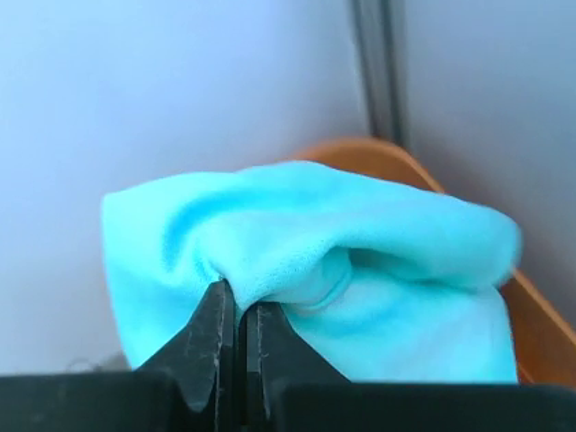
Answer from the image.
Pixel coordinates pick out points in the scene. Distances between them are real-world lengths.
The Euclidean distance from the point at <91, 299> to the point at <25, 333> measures 70 mm.
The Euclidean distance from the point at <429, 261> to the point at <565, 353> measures 285 mm.
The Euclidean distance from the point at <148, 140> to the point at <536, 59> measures 267 mm.
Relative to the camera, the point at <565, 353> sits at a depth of 377 mm.
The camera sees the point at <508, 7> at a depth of 287 mm.
